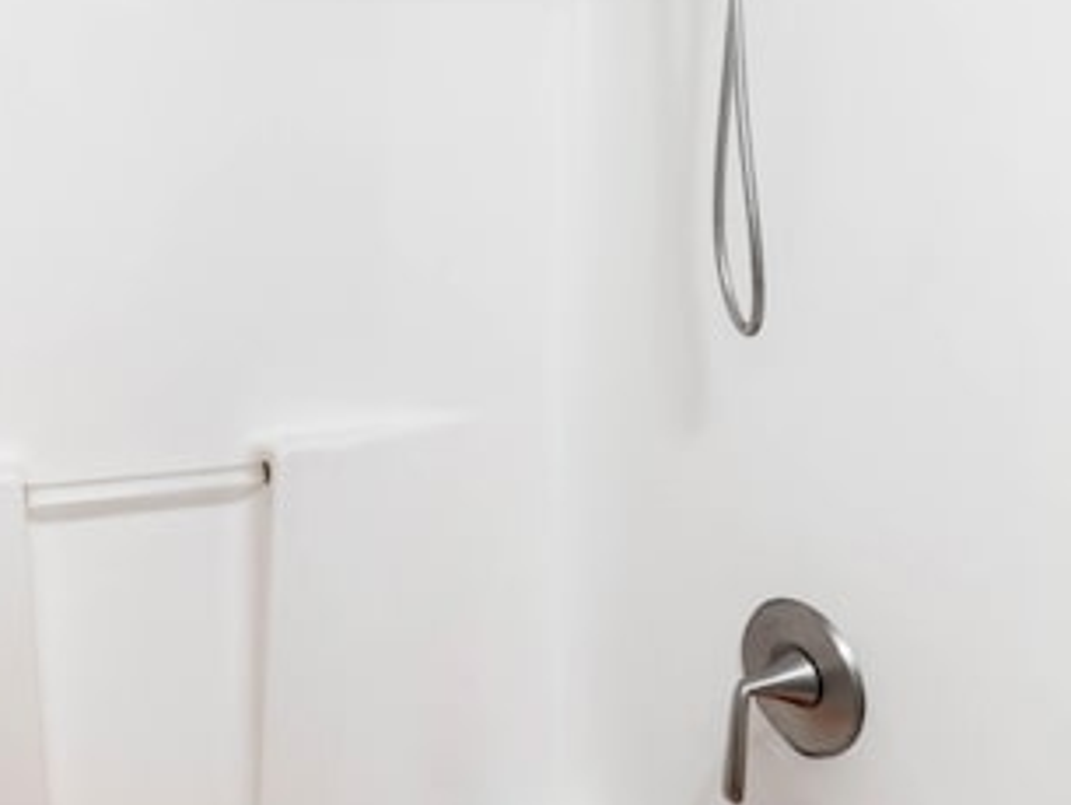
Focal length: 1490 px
Between the spot at pixel (x=512, y=208) and the flexible metal shower hose, the one closer to the camera is the flexible metal shower hose.
The spot at pixel (x=12, y=82) lies at roughly 1.52 m from the camera.
The Euclidean distance from the flexible metal shower hose @ (x=733, y=33) to the shower faucet handle @ (x=792, y=687) measures 0.66 m.
Going straight from the spot at pixel (x=148, y=124) to the spot at pixel (x=512, y=208) covers 0.47 m.
